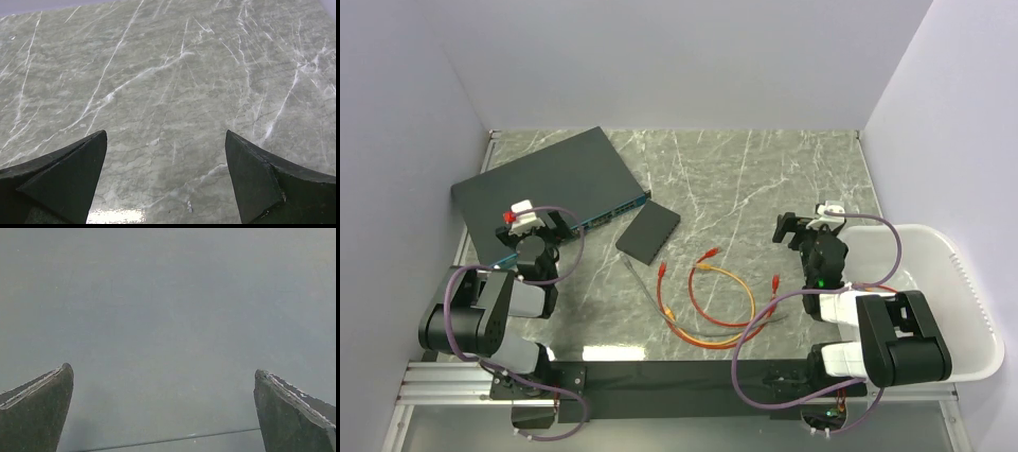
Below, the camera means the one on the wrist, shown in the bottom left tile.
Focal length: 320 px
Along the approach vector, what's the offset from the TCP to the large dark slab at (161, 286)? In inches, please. 4.5in.
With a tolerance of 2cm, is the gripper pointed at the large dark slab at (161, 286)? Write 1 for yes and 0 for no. 0
